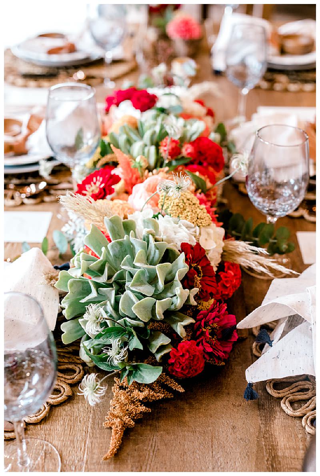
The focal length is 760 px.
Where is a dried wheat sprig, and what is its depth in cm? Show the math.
Location: (252, 258)
Edge pixels: (223, 247), (299, 273)
Size in pixels = √((299 − 223)² + (273 − 247)²) = 80 px
True size ≈ 10.8 cm
Depth = focal length × true size / size in pixels = 760 × 10.8 / 80 = 102.6 cm
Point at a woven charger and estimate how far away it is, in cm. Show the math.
Location: (63, 74)
Edge pixels: (4, 73), (135, 67)
Size in pixels = √((135 − 4)² + (73 − 67)²) = 131 px
True size ≈ 30.8 cm
Depth = focal length × true size / size in pixels = 760 × 30.8 / 131 = 178.7 cm
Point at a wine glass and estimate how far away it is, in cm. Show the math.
Location: (27, 380)
Edge pixels: (24, 295), (30, 471)
Size in pixels = √((30 − 24)² + (471 − 295)²) = 176 px
True size ≈ 18.8 cm
Depth = focal length × true size / size in pixels = 760 × 18.8 / 176 = 81.2 cm
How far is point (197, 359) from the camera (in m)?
0.895
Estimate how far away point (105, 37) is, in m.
1.690
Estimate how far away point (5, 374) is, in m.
0.805
